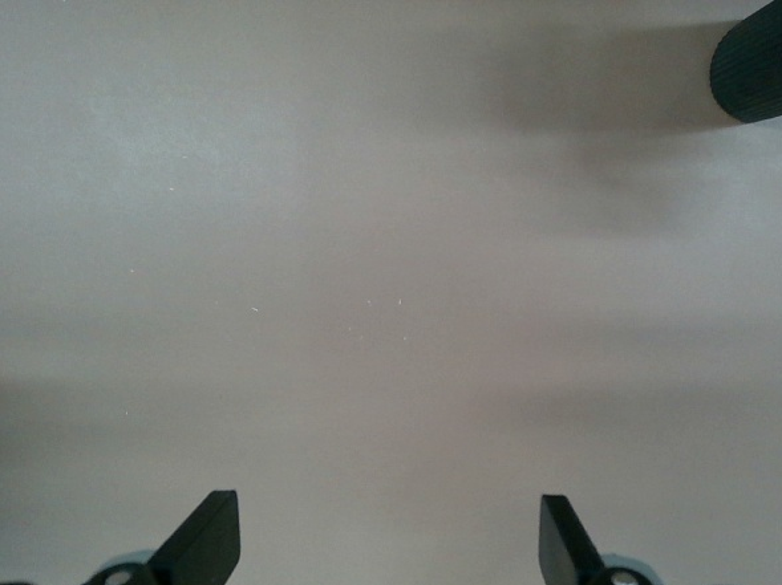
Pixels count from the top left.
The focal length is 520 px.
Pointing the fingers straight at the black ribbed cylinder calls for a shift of 11.2 inches right and 9.1 inches up.
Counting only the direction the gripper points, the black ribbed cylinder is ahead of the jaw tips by 10.0 inches.
